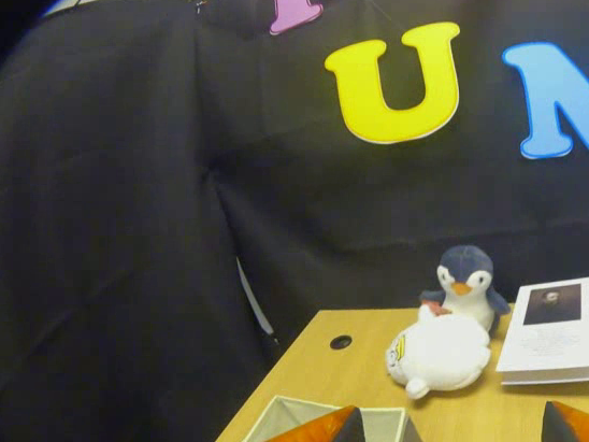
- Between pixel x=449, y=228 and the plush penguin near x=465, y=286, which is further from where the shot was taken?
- Pixel x=449, y=228
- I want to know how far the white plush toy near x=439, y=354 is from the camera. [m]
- Around 0.486 metres
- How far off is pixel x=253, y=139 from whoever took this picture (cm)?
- Around 101.3 centimetres
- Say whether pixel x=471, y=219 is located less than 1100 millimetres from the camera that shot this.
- Yes
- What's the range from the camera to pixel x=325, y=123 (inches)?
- Around 34.5 inches
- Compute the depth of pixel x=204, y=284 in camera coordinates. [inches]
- Around 41.6 inches
